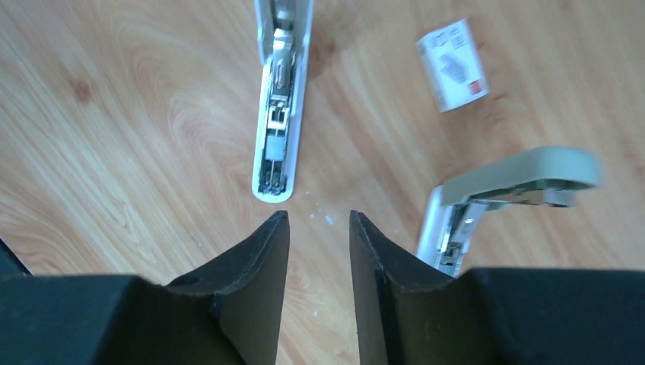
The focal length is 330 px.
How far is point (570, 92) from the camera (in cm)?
24.7
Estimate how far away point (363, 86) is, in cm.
23.7
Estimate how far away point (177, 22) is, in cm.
22.3
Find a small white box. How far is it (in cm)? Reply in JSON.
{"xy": [446, 46], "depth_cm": 22.0}
